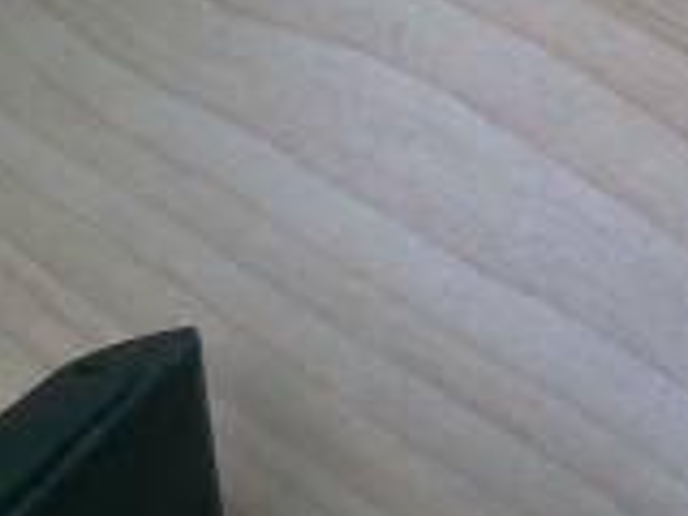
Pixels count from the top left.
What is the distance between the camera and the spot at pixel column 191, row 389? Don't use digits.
Nine centimetres.
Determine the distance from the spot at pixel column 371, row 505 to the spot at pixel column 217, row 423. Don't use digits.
Two centimetres.
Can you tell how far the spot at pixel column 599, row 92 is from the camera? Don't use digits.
Thirteen centimetres.
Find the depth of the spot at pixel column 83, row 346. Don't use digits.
Thirteen centimetres.
